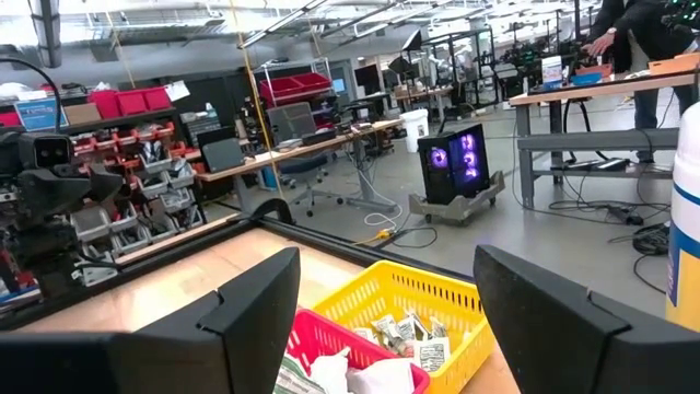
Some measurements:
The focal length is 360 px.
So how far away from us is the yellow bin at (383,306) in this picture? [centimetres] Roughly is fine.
40 cm
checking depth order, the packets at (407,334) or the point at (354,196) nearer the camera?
The packets at (407,334)
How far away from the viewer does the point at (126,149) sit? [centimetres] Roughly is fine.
210 cm
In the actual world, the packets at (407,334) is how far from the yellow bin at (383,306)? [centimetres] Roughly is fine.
6 cm
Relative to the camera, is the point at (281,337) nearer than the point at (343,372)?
Yes
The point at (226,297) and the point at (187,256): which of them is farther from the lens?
The point at (187,256)
